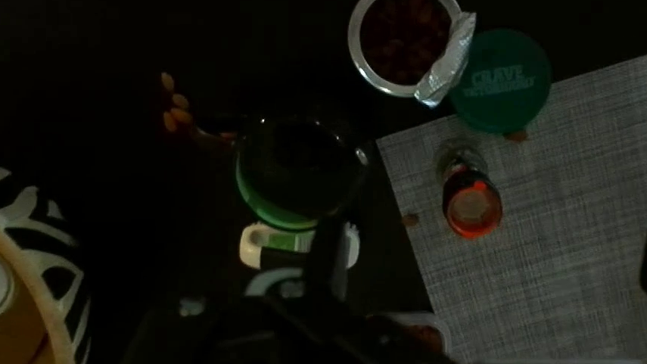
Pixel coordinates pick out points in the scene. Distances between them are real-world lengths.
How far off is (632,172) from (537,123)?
0.326 ft

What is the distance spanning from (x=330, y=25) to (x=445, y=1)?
0.11m

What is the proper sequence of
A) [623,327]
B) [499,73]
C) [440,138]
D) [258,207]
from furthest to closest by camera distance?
[623,327] > [440,138] > [499,73] > [258,207]

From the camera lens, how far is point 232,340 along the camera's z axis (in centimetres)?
11.2

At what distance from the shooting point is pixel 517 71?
0.45 meters

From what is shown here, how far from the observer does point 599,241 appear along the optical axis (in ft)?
1.61

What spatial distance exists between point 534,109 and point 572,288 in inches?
7.26

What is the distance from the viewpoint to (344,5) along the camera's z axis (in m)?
0.45

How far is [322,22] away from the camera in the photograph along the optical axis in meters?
0.46

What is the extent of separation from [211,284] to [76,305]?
148 millimetres

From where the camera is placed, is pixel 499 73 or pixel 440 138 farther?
pixel 440 138

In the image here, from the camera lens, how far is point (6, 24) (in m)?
0.50

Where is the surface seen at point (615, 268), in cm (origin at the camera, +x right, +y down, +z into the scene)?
(27.5, 8.1, 49.9)

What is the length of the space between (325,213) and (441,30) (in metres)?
0.17

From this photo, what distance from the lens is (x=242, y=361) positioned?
0.378 ft

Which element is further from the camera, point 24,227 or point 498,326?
point 498,326

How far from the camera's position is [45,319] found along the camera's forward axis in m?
0.41

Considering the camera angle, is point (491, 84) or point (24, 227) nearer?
point (24, 227)

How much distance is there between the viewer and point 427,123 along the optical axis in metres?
0.48

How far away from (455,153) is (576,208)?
0.446 ft

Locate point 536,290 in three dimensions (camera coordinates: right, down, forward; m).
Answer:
(0.205, 0.105, 0.518)

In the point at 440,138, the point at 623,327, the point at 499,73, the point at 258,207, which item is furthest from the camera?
the point at 623,327

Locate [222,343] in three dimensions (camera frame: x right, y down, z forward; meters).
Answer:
(-0.019, 0.031, 0.109)
